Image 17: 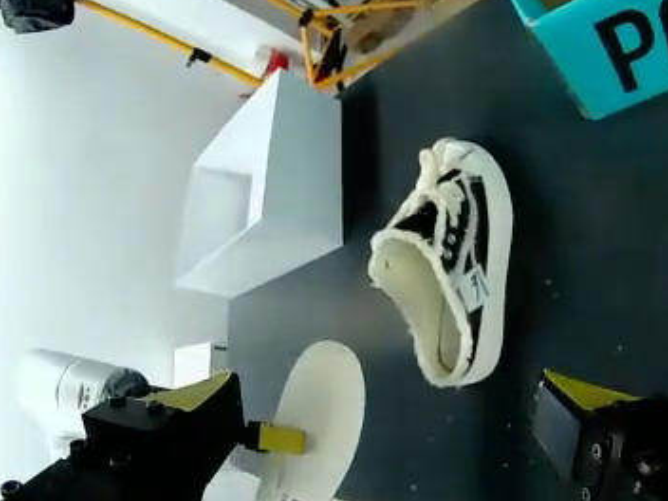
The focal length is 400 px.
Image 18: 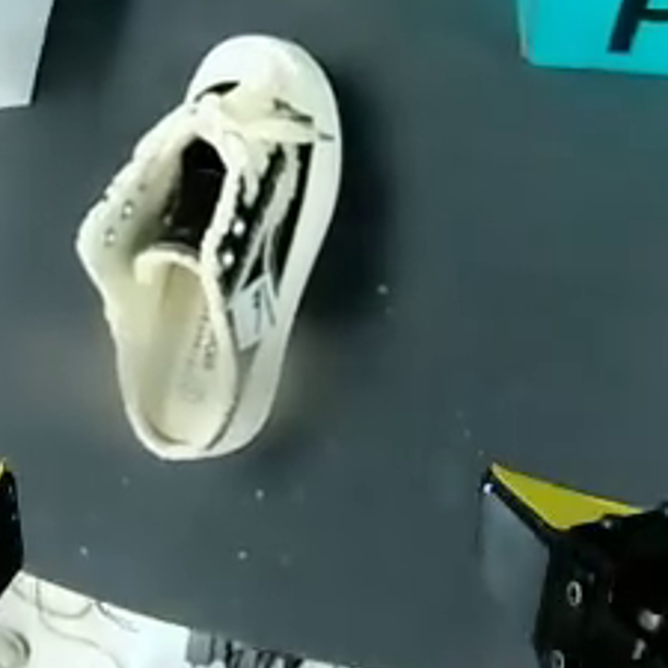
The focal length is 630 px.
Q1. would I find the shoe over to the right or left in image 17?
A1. right

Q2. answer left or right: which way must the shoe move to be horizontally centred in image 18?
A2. right

